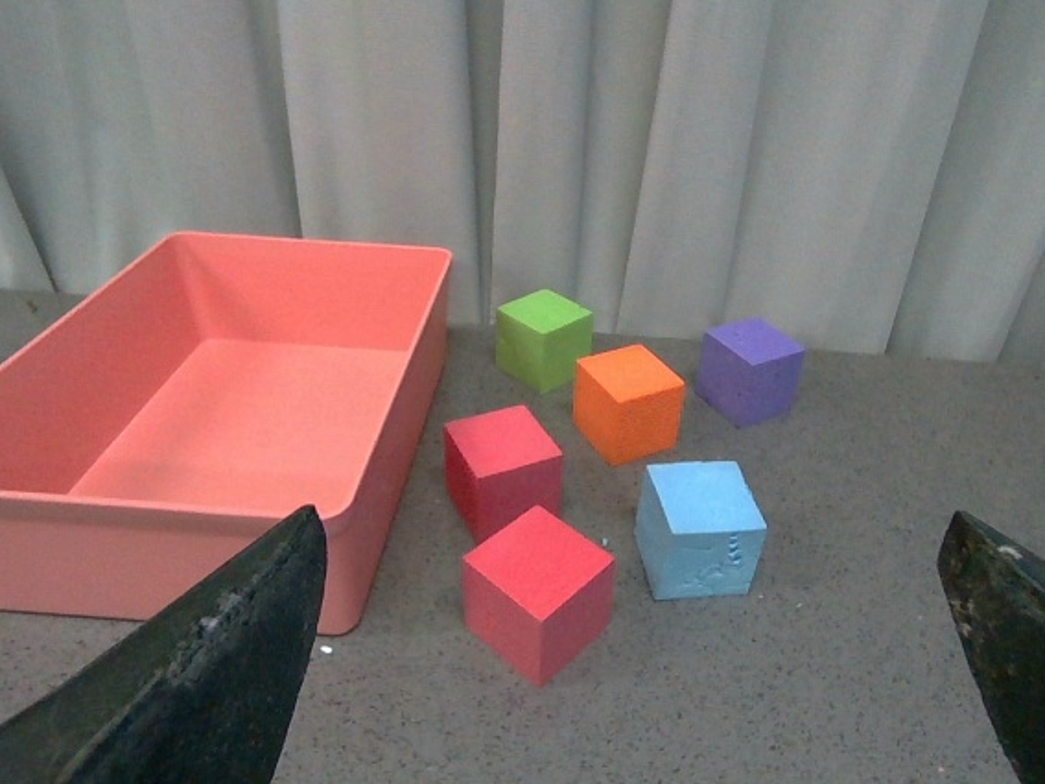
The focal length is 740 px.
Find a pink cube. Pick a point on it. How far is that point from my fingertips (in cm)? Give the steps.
Where the fingertips would meet: pixel (633, 533), depth ≈ 10.2 cm
Pink cube: pixel (537, 583), depth ≈ 38.0 cm
Forward = object depth - fingertip depth = 38.0 - 10.2 = 27.8 cm
Right of the fingertips ≈ -2.2 cm
Down from the fingertips ≈ 7.6 cm
Distance = sqrt(forward^2 + right^2 + down^2) = sqrt(27.8^2 + (-2.2)^2 + 7.6^2) = 28.9 cm
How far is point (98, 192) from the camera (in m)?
0.696
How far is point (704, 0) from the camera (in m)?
0.553
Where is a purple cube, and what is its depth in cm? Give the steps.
Location: (751, 366)
Opposite edges: (701, 365), (797, 380)
Size in pixels = sqrt((797 - 701)^2 + (380 - 365)^2) = 97 px
Actual size ≈ 8.0 cm
Depth = focal length * actual size / size in pixels = 740 * 8.0 / 97 = 61.0 cm
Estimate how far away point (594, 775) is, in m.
0.355
